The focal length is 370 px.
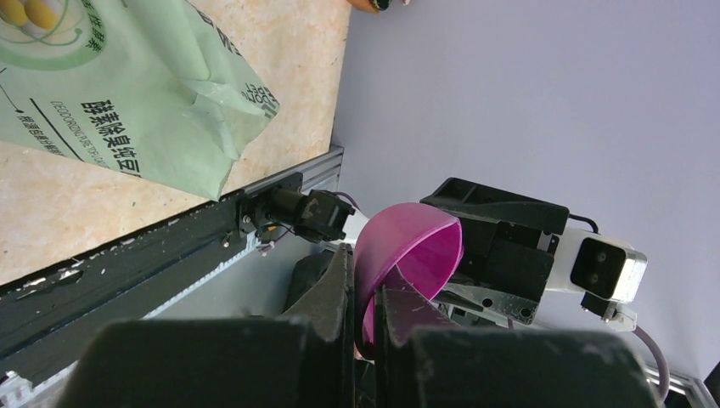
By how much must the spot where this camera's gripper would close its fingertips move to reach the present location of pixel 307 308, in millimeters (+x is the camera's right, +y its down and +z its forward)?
(-14, 5, -64)

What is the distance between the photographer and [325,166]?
2.867 ft

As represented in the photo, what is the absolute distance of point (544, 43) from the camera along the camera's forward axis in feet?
2.381

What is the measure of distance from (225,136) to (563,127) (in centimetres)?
75.5

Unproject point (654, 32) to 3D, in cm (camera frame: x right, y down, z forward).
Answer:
(52.7, -31.3, 66.2)

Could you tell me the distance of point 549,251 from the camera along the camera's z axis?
0.303m

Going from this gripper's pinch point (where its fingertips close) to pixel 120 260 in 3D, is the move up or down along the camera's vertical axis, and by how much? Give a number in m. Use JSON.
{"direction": "down", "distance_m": 0.045}

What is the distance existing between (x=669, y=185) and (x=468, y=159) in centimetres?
39.6

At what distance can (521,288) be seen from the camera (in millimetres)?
303

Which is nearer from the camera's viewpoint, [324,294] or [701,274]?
[324,294]

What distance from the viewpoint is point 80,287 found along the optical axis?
1.234 feet

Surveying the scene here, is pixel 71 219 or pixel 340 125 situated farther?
pixel 340 125

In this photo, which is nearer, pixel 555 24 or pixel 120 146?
pixel 120 146

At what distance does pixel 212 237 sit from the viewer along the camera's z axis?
554mm

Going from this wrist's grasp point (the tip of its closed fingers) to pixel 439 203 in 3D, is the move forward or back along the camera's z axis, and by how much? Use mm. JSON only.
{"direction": "forward", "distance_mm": 124}

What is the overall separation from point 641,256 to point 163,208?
0.497m

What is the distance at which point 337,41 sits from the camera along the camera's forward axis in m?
0.742

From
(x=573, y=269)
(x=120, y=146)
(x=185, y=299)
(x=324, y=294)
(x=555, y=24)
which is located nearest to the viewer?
(x=324, y=294)

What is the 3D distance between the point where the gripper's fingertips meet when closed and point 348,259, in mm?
25

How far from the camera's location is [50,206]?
327 mm

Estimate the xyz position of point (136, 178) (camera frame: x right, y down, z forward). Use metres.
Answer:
(-0.254, -0.028, 0.402)

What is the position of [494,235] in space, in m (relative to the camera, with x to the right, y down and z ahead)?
(0.108, 0.026, 0.308)

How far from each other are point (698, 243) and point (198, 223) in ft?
3.105

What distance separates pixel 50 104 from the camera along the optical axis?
151 millimetres

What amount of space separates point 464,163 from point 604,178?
28.9 centimetres

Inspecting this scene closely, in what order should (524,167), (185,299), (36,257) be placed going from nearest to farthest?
(36,257), (185,299), (524,167)

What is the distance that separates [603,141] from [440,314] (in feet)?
2.713
